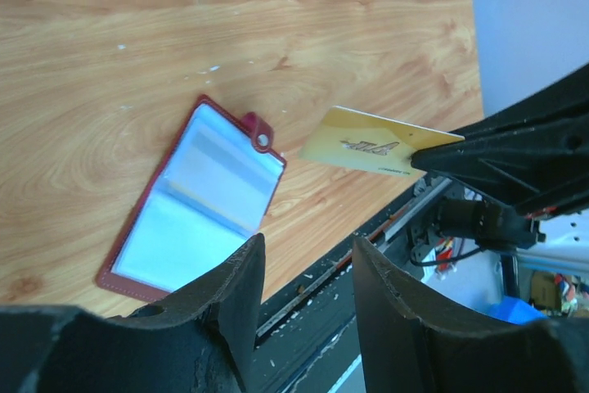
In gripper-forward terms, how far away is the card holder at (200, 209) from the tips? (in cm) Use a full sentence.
Projected onto the approach axis, the distance from the fingertips to the card holder comes to 8.6 centimeters.
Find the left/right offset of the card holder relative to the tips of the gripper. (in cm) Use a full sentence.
Laterally, the card holder lies away from the gripper tips by 8.6 centimeters to the left.
